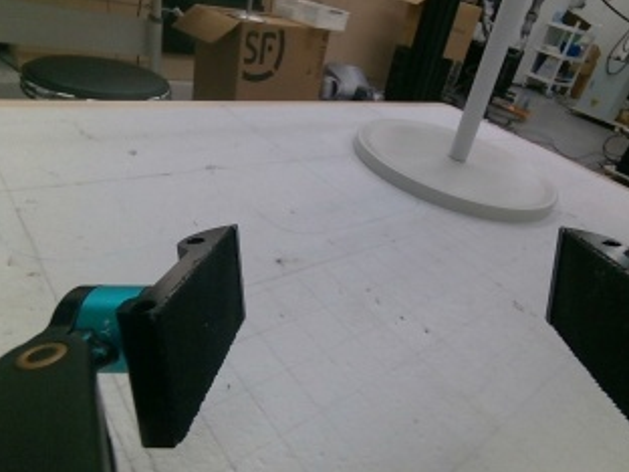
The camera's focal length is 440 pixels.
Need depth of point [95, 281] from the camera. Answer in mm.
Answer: Close to 213 millimetres.
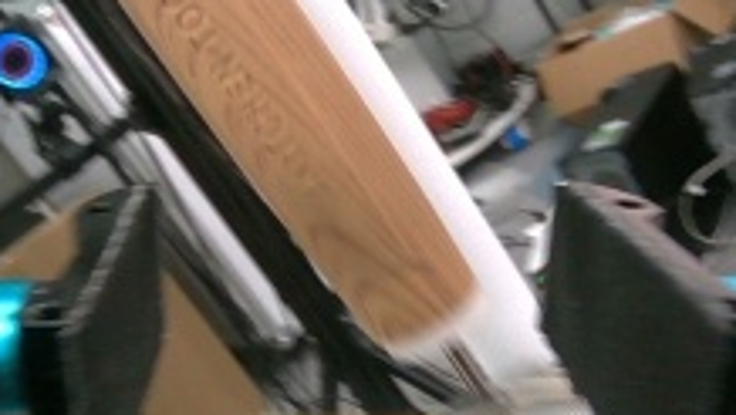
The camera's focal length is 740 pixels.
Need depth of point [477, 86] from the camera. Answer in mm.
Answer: Close to 3075 millimetres.
